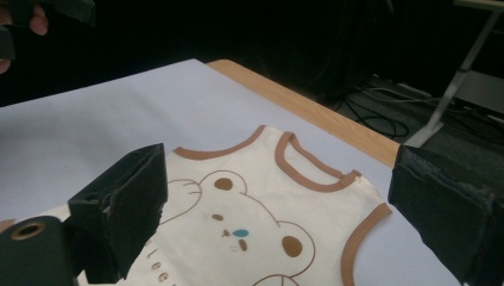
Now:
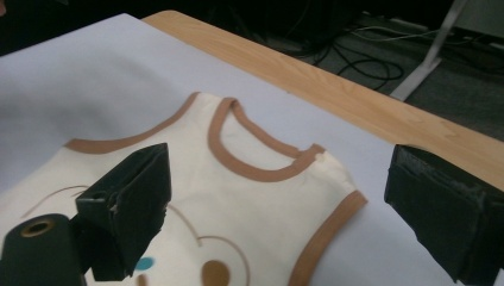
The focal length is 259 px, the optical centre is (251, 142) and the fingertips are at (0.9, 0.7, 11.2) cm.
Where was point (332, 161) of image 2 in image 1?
[366, 182]
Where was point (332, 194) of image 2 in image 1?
[368, 203]
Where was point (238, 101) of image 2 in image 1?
[295, 135]
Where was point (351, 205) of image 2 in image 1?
[381, 212]
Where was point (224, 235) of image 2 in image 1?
[294, 221]
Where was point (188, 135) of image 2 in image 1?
[261, 154]
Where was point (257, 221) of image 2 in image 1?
[316, 215]
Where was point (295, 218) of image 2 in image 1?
[342, 216]
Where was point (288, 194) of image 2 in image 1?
[336, 201]
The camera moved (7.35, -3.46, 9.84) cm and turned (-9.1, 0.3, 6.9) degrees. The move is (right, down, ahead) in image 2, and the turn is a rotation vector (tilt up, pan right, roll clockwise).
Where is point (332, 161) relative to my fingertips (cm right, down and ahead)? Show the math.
In image 1: (366, 182)
Lens distortion: small
Corrected for the turn = (366, 182) rotated by (9.1, -0.3, -6.9) degrees = (365, 127)
Parallax in y = 127 - 161 = -34 px
Pixels from centre = 127 - 142 = -15 px
Depth = (focal length * move down - pixels from centre * move ahead) / parallax = (259 * (-3.46) - (-15) * 9.84) / (-34) = (-896.14 - (-147.6)) / (-34) = -748.54 / (-34) = 22.0 cm
Right of the camera = (x - centre x) * depth / focal length = (332 - 251) * 22.0 / 259 = 6.9 cm
Down from the camera = (y - centre y) * depth / focal length = (161 - 142) * 22.0 / 259 = 1.6 cm
From the fingertips = (right, down, depth) - fingertips = (6.9, 1.6, 22.0) - (0.9, 0.7, 11.2) = (6.0, 0.9, 10.8) cm
Between the fingers? no
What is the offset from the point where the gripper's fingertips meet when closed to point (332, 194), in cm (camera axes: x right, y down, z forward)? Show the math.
In image 1: (368, 203)
Lens distortion: small
Corrected for the turn = (368, 203) rotated by (9.1, -0.3, -6.9) degrees = (368, 147)
Parallax in y = 147 - 194 = -47 px
Pixels from centre = 147 - 142 = 5 px
Depth = (focal length * move down - pixels from centre * move ahead) / parallax = (259 * (-3.46) - 5 * 9.84) / (-47) = (-896.14 - 49.2) / (-47) = -945.34 / (-47) = 20.1 cm
Right of the camera = (x - centre x) * depth / focal length = (332 - 251) * 20.1 / 259 = 6.3 cm
Down from the camera = (y - centre y) * depth / focal length = (194 - 142) * 20.1 / 259 = 4.0 cm
From the fingertips = (right, down, depth) - fingertips = (6.3, 4.0, 20.1) - (0.9, 0.7, 11.2) = (5.4, 3.3, 8.9) cm
Between the fingers? no
